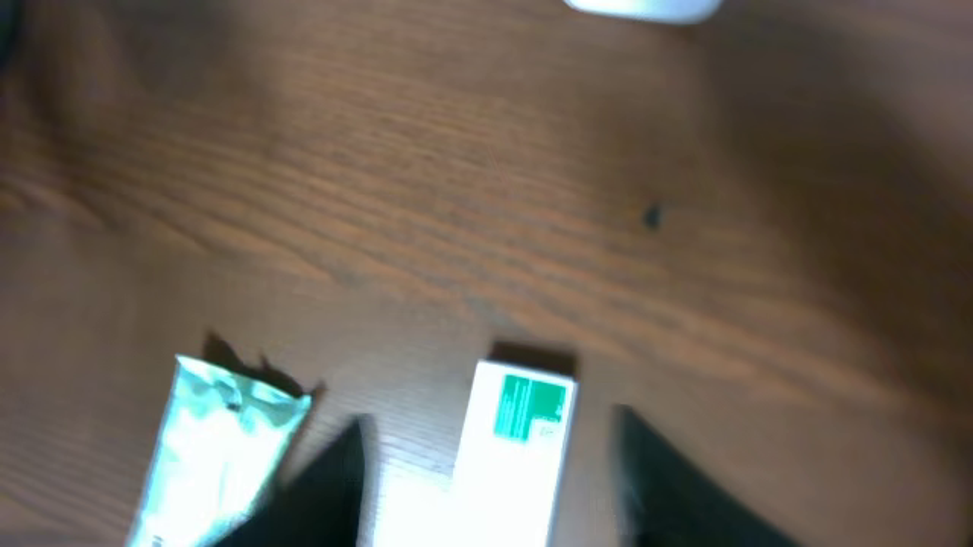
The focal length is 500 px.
Say whether the arm needs to shift left or right to align with the pale green packet located at column 231, row 420. Answer: left
From the tips of the fingers, how far forward along the approach axis is the pale green packet located at column 231, row 420? A rough figure will do. Spell it out. Answer: fourteen centimetres
